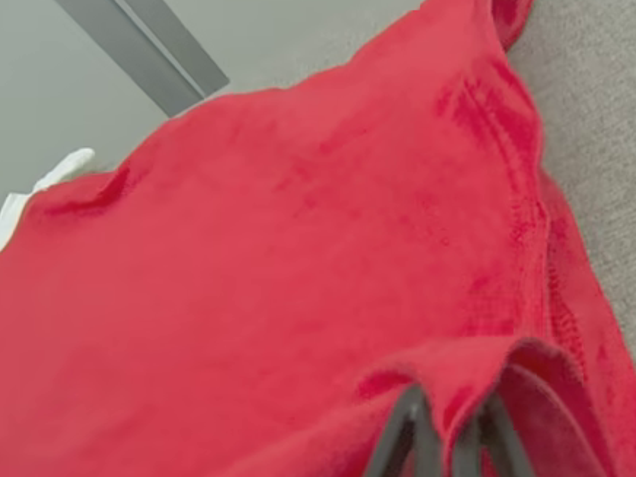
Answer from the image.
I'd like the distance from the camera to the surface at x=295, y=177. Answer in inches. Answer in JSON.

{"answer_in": 11}

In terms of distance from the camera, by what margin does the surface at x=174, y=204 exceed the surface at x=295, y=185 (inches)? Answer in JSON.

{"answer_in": 2}

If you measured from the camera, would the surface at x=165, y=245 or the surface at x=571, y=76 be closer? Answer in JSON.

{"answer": "surface at x=571, y=76"}

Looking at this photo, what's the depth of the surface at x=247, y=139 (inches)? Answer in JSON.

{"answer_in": 12}

